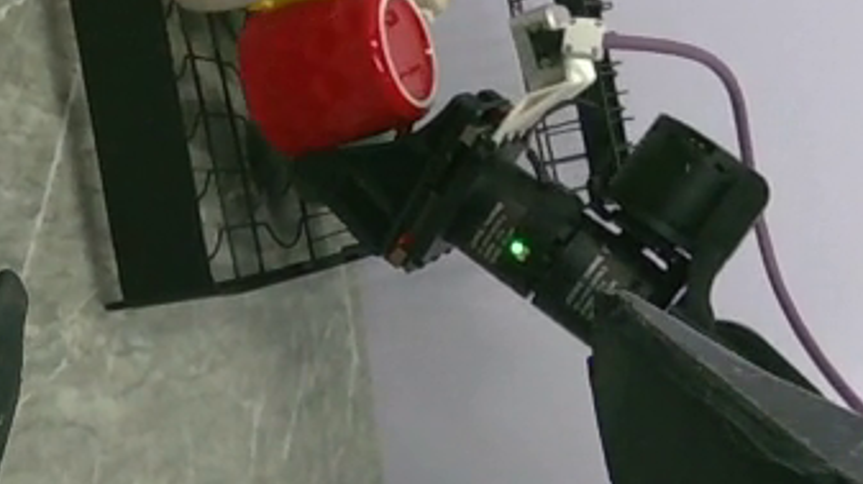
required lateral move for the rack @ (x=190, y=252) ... left
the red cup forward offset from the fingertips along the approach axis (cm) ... 31.2
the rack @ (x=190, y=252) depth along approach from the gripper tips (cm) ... 19.6
